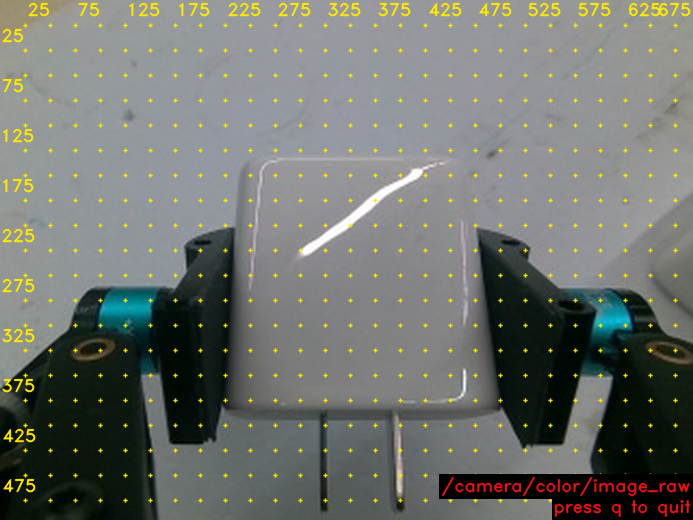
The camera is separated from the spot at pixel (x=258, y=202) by 82 mm.
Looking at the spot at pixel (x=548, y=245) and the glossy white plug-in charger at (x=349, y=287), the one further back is the spot at pixel (x=548, y=245).
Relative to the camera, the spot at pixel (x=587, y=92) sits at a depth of 198 mm.
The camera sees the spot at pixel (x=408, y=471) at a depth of 134 mm.
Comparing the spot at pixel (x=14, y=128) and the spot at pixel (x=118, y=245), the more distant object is the spot at pixel (x=14, y=128).
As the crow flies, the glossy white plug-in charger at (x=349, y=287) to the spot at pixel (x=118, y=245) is 125 mm.
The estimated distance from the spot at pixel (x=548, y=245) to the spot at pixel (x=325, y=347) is 120 mm.
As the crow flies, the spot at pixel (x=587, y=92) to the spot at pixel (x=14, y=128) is 243 mm.
